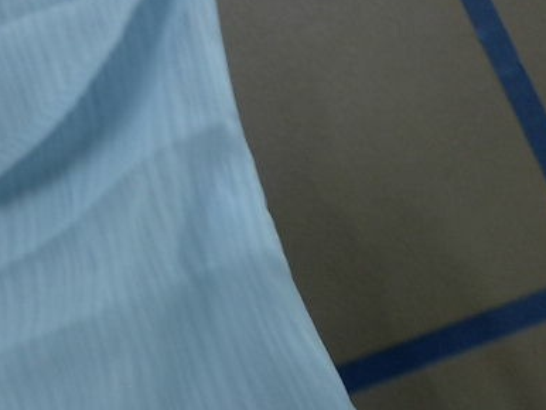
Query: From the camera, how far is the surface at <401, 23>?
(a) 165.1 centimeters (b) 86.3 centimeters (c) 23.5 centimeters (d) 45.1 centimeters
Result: (c)
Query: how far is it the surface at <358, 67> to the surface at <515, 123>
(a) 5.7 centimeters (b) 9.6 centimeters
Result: (a)
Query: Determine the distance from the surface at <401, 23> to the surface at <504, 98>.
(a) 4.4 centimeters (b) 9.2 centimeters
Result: (a)
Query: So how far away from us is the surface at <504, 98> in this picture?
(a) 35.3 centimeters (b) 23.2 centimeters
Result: (b)
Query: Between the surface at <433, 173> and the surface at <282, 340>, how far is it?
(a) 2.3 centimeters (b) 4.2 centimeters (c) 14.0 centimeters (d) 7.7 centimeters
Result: (d)
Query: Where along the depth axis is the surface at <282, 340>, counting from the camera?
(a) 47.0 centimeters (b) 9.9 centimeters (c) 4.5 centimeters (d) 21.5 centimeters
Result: (d)
